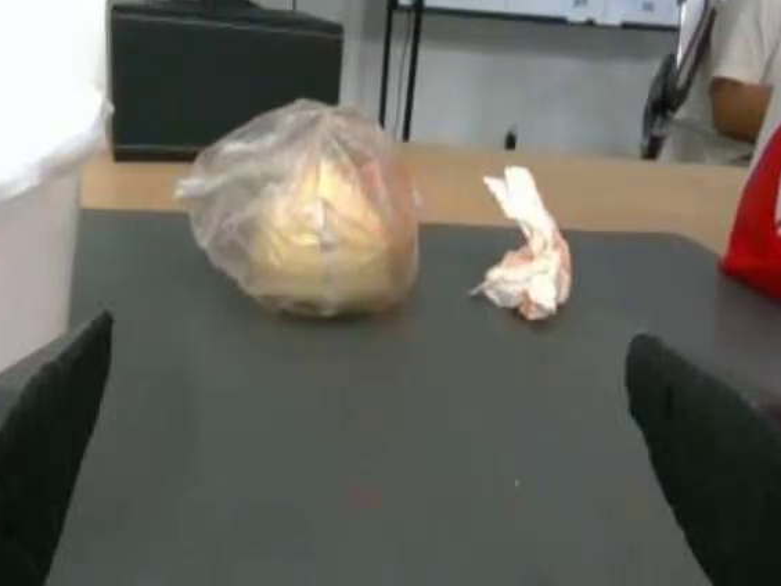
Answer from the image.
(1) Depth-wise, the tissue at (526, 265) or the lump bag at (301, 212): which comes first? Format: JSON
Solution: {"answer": "lump bag"}
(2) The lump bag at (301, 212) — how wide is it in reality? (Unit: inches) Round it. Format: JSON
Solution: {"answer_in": 4}
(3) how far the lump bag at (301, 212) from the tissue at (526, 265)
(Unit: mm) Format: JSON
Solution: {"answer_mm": 138}
